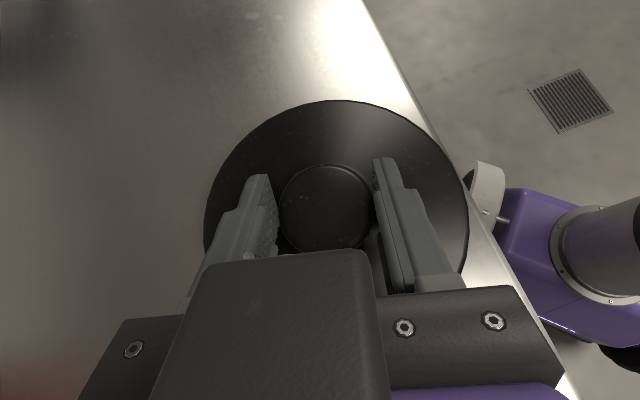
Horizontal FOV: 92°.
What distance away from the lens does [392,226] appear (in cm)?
10.6

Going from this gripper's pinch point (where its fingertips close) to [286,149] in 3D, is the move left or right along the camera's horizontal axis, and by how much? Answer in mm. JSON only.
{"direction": "left", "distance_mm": 21}

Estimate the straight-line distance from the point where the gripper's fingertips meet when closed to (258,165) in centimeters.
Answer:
4.8

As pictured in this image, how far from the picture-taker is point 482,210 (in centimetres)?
68.8

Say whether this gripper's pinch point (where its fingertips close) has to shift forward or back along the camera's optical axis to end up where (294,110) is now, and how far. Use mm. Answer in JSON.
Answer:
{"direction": "forward", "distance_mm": 33}

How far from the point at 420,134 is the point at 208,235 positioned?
0.435 ft

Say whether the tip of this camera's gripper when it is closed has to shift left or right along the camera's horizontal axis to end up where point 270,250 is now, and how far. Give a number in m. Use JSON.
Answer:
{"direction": "left", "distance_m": 0.024}

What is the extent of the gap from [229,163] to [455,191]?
0.129 m

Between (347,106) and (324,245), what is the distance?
0.088m

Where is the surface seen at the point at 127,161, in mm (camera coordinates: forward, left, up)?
(249, 154, 31)

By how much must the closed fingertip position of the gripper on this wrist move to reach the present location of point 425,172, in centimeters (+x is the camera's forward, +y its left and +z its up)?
(1.0, -5.6, 1.0)

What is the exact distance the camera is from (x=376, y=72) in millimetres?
241

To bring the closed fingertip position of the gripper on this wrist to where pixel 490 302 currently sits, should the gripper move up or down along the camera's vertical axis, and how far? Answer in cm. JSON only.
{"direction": "down", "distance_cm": 2.7}

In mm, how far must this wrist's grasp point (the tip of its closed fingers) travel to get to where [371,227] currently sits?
31

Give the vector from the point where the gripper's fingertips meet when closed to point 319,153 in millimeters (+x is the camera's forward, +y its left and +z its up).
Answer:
(21, 2, 22)

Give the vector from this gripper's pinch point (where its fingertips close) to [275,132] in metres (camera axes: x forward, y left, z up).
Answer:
(0.030, 0.029, 0.036)

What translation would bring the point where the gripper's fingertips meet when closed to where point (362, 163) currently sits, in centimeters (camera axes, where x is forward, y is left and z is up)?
(1.6, -2.2, 1.5)

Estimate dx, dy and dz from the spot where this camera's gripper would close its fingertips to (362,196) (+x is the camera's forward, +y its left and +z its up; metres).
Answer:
(-0.003, -0.020, -0.004)

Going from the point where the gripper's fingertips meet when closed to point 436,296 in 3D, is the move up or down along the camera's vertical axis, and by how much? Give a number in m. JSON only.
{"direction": "down", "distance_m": 0.027}

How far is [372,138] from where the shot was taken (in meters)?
0.178
